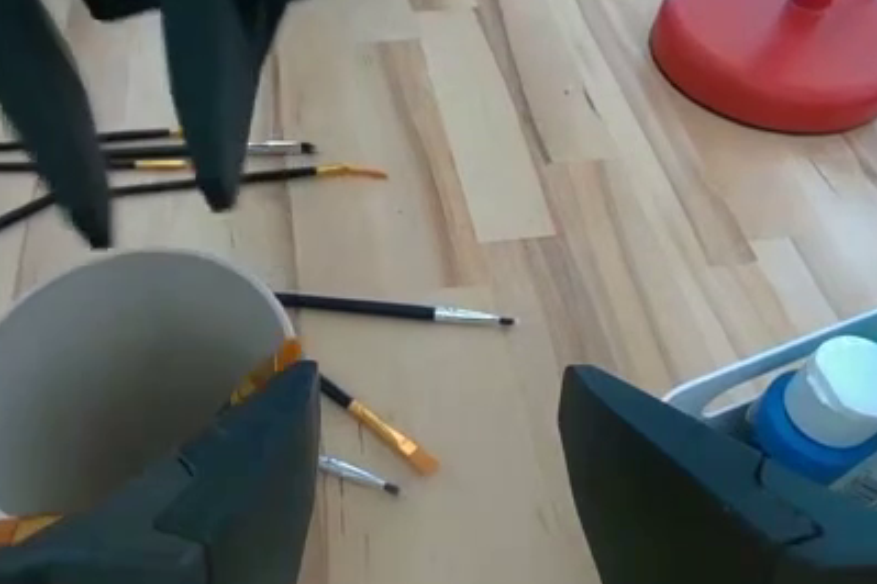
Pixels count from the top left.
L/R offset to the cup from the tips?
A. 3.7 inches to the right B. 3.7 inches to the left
B. 3.7 inches to the left

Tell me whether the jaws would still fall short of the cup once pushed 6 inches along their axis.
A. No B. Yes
A. No

